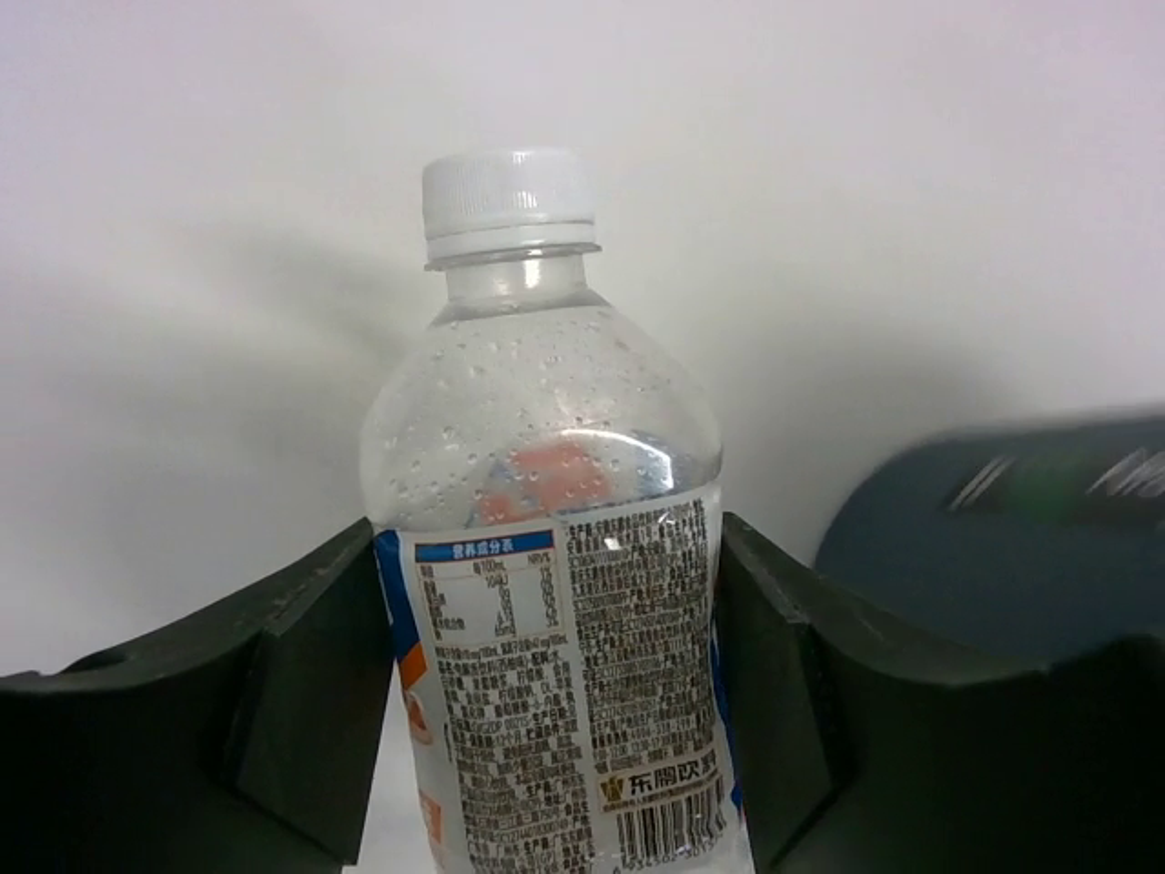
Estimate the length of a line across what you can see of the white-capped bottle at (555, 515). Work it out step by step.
True size ≈ 6.0 cm
Edges: (376, 528), (719, 504)
Size in the image = √((719 - 376)² + (528 - 504)²) = 344 px
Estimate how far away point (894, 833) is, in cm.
6.6
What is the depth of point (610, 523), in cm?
11.5
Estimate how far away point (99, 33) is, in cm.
21.5
